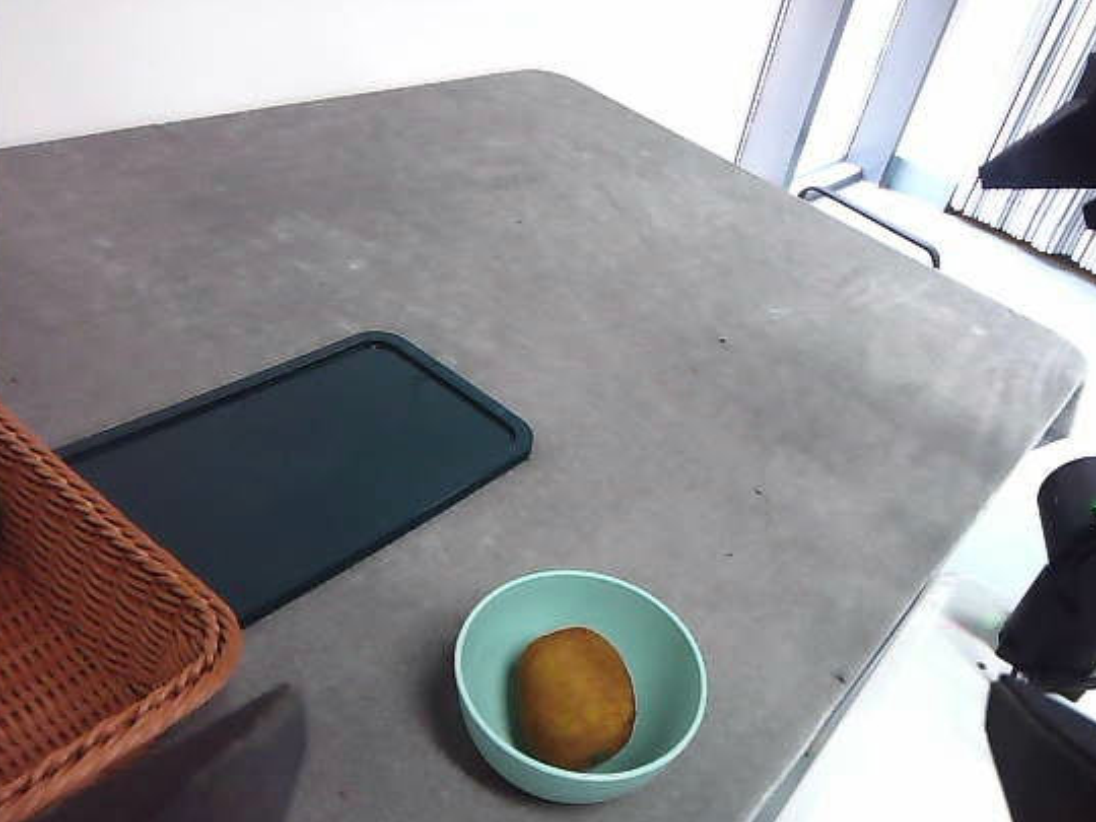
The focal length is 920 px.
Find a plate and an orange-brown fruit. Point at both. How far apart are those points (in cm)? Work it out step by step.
Plate: pixel (291, 473), depth ≈ 55.2 cm
Orange-brown fruit: pixel (575, 697), depth ≈ 43.6 cm
Difference across the image ≈ 20.9 cm
Depth difference = 55.2 - 43.6 = 11.6 cm
Distance = √(difference across the image² + depth difference²) = √(20.9² + 11.6²) = 23.9 cm
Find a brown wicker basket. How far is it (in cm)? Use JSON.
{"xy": [65, 605], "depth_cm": 42.6}
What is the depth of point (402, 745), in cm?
44.1
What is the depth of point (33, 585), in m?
0.435
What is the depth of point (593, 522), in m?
0.590
